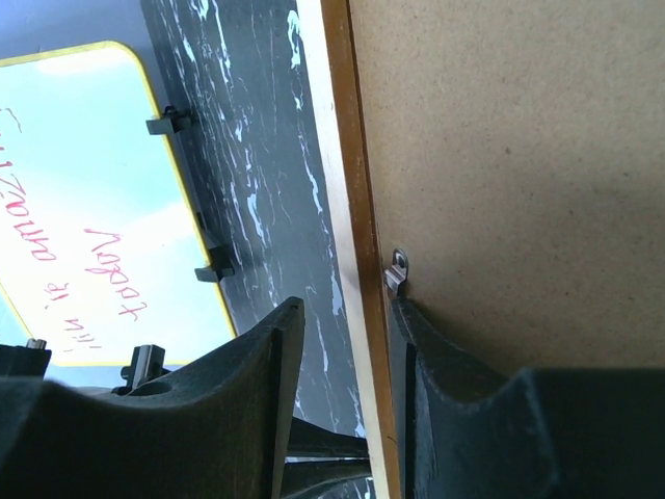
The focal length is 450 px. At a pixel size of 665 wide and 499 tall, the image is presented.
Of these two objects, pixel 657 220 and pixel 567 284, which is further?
pixel 567 284

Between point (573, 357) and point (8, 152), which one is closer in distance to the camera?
point (573, 357)

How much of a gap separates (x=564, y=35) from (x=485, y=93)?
0.021 metres

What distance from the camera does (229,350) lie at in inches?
3.88

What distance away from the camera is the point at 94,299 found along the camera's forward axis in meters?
0.534

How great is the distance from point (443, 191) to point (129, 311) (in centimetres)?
49.7

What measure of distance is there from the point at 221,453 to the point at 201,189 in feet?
1.550

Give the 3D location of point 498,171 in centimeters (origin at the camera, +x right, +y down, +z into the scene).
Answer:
(3.6, -1.7, 9.6)

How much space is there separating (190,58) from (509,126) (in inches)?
13.03

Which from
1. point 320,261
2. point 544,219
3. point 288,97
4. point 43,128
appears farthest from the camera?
point 43,128

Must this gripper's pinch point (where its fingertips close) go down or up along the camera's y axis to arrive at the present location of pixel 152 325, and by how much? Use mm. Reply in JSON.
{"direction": "down", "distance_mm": 69}

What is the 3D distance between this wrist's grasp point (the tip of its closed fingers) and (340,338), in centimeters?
10.9

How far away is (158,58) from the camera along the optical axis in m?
0.487

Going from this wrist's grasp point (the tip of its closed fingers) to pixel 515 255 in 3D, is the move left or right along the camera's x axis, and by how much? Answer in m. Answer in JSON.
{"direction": "right", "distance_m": 0.038}

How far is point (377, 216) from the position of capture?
0.491ft

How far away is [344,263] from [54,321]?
1.739ft

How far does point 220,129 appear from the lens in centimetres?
34.4

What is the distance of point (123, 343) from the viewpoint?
55.6cm

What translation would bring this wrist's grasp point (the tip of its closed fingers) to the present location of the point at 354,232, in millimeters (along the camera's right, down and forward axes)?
(4, -25, 3)

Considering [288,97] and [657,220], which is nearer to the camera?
[657,220]

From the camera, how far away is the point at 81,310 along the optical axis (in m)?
0.545

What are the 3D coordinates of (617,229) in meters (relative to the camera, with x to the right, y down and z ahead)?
(0.050, -0.004, 0.075)

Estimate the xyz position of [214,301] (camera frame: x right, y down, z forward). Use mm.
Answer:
(-127, 57, 502)

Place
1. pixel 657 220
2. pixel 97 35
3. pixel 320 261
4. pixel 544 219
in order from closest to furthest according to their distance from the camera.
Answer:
pixel 657 220, pixel 544 219, pixel 320 261, pixel 97 35

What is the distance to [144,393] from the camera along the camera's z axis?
0.250ft

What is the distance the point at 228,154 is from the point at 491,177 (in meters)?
0.280

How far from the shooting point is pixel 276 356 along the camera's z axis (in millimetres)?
110
